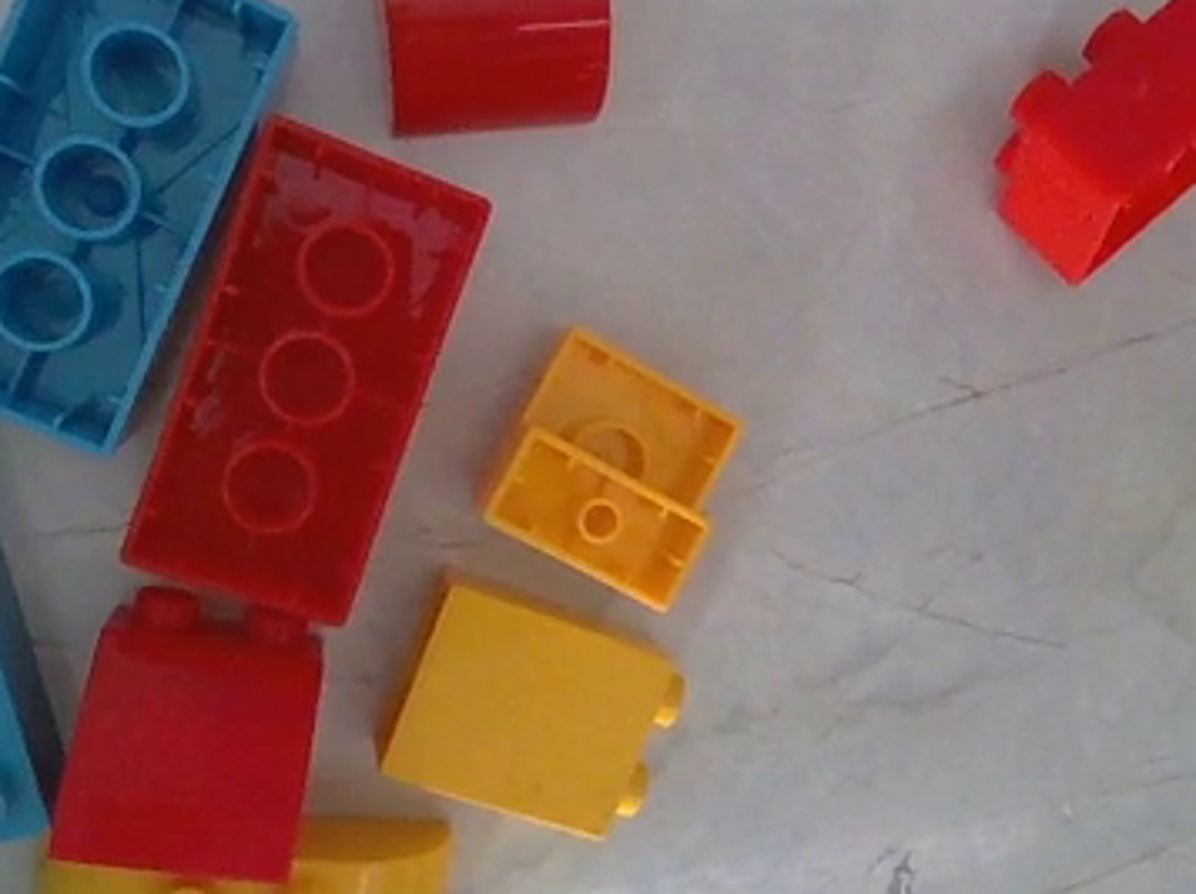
**If the robot turns its camera a little to the right, does the red lego at (350, 246) move toward the middle of the view?**
no

**If a horizontal line swept up the image from its bottom edge, which would it touch first, the red lego at (350, 246) or the blue lego at (135, 65)?**
the red lego

